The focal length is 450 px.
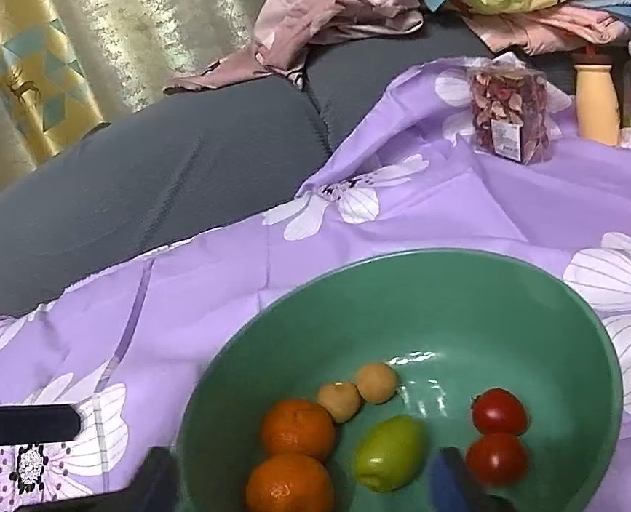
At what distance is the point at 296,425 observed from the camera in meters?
0.234

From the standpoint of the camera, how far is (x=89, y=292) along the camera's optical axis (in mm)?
600

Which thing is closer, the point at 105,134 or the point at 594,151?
the point at 594,151

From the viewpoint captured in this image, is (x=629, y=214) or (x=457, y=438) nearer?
(x=457, y=438)

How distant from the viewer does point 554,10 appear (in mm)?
525

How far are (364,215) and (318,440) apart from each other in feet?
0.962

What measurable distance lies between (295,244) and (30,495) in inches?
14.45

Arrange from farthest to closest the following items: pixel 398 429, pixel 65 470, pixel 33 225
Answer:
pixel 33 225 > pixel 65 470 > pixel 398 429

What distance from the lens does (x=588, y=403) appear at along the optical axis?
0.169m

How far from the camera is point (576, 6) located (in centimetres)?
51.1

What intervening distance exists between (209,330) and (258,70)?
444 mm

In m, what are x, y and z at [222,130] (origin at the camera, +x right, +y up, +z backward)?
(-0.136, 0.191, -0.644)

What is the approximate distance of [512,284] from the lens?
228 mm

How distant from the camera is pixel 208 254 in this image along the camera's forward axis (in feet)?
1.820

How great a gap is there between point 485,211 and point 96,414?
1.283 ft

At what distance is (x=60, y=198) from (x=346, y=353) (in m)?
0.616

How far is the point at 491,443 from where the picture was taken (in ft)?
0.631

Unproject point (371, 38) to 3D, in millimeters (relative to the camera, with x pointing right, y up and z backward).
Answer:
(83, 333, -617)

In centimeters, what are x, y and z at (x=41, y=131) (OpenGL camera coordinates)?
(-68.1, 34.9, -95.5)

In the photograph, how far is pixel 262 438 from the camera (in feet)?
0.788

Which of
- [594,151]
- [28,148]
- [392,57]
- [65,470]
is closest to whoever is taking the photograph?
[65,470]

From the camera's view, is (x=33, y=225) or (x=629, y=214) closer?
(x=629, y=214)

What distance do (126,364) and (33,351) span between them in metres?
0.226
